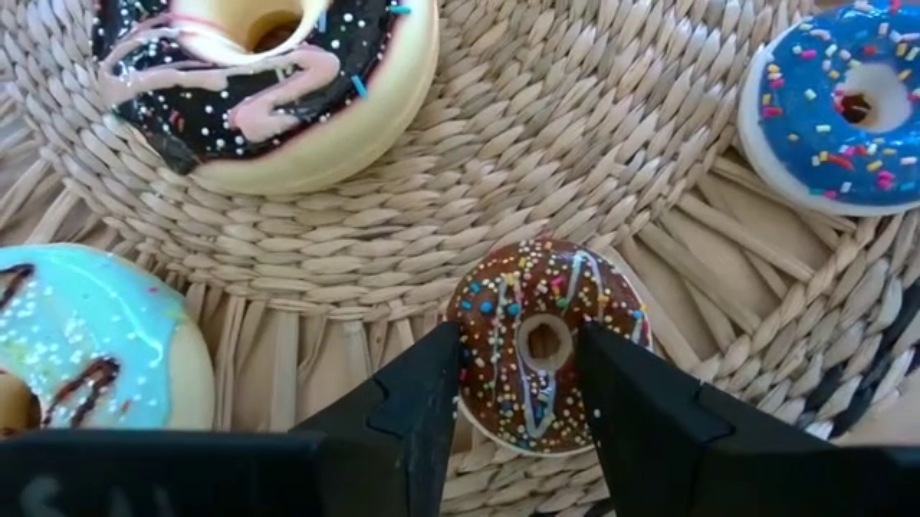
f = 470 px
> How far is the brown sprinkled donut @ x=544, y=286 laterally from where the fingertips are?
Right: 0.3 in
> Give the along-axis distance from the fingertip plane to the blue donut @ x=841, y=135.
1.0 in
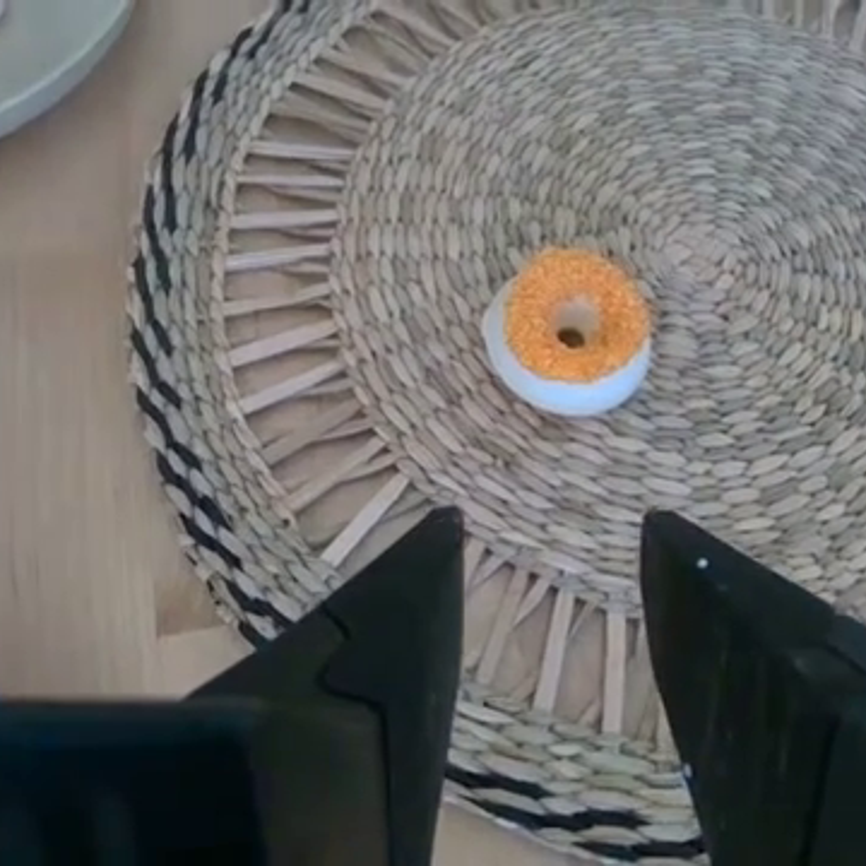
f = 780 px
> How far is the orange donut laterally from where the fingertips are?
Right: 0.8 in
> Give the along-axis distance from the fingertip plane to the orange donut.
5.2 in
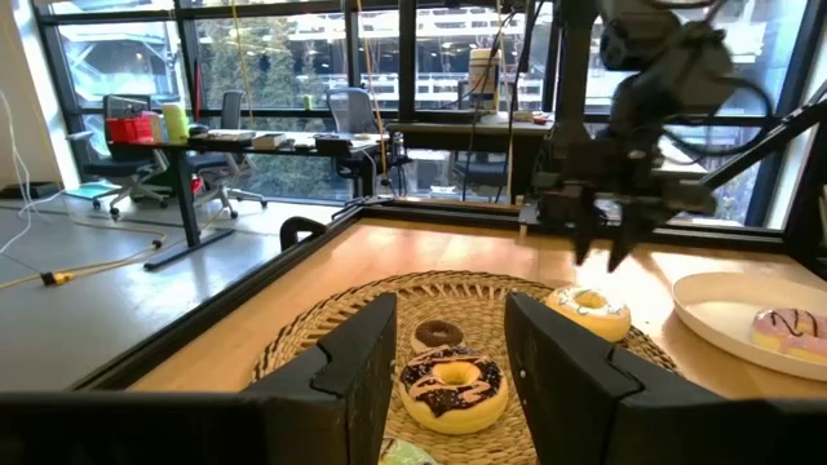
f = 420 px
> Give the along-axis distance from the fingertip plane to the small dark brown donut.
10.9 in
